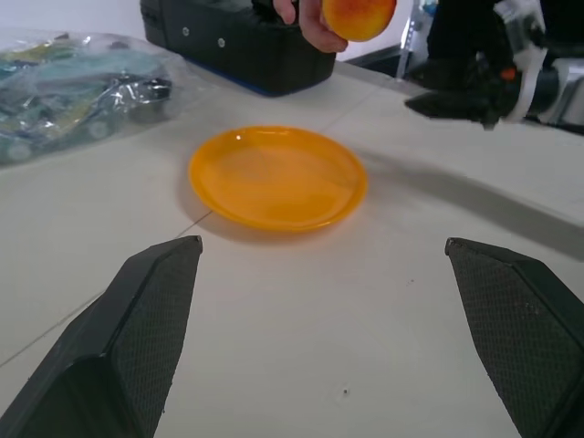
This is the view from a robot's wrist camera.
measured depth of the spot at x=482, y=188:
45 centimetres
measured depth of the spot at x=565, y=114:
34 centimetres
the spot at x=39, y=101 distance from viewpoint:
39 centimetres
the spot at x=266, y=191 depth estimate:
39 centimetres
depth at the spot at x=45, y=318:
26 centimetres
